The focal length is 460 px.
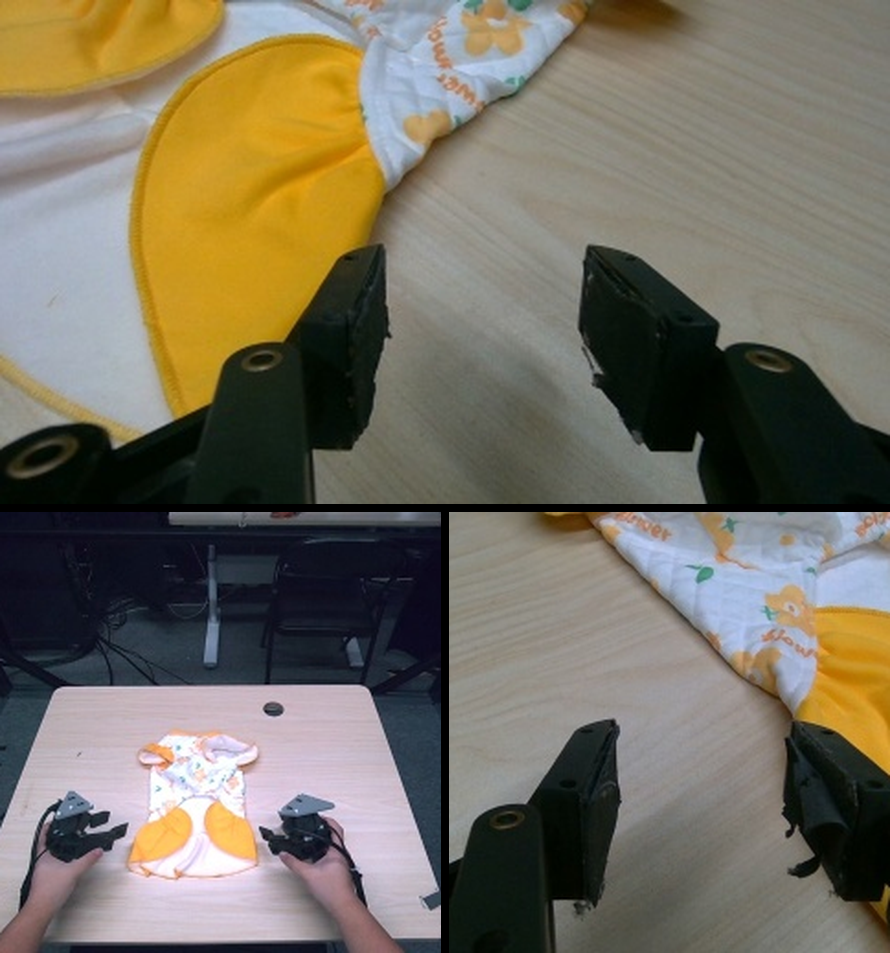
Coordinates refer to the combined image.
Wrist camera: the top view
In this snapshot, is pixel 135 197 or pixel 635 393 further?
pixel 135 197

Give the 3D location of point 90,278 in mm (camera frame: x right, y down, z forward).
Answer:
(-104, 8, 133)

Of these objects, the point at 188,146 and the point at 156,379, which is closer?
the point at 156,379

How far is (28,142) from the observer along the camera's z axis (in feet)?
0.526

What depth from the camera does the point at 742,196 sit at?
15.5 centimetres

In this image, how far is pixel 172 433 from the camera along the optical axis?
0.060 m

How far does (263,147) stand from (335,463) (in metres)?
0.099

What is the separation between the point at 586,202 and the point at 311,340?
112 millimetres

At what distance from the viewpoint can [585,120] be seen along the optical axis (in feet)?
0.566

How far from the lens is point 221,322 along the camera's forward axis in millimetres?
122

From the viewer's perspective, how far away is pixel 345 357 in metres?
0.067

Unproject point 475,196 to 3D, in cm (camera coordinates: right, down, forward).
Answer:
(1.0, -1.8, 15.2)

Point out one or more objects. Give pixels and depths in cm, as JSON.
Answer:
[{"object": "garment", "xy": [229, 179], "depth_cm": 14.0}]

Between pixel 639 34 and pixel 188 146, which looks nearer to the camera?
pixel 188 146

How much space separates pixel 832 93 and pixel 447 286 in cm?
18.0

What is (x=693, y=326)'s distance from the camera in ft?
0.212

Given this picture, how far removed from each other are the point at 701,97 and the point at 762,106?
0.078ft

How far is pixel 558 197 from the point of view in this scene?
15.3 cm
